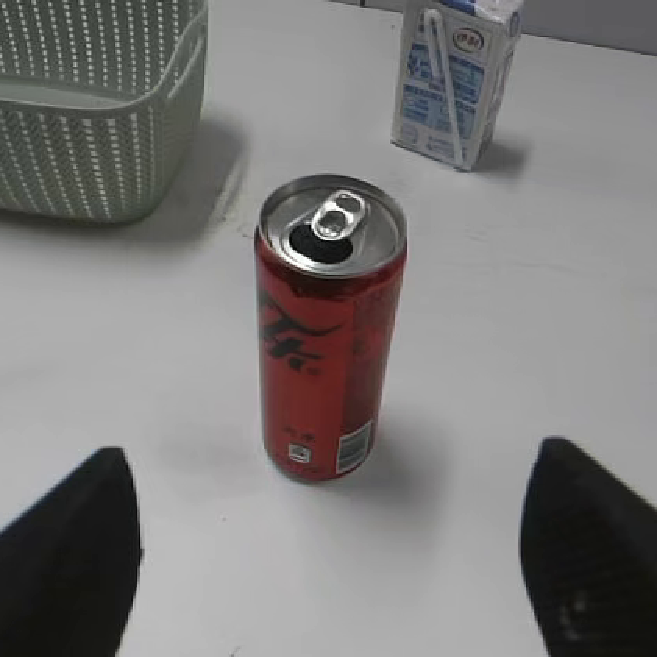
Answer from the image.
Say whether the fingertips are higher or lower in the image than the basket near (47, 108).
Lower.
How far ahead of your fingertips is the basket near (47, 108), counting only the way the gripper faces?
Roughly 29.3 cm.
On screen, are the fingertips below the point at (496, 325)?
Yes.
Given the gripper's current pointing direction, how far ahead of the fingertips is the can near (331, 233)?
Roughly 15.5 cm.
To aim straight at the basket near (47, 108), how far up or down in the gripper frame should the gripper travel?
Up by 2.3 cm.
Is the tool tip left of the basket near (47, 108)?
No.
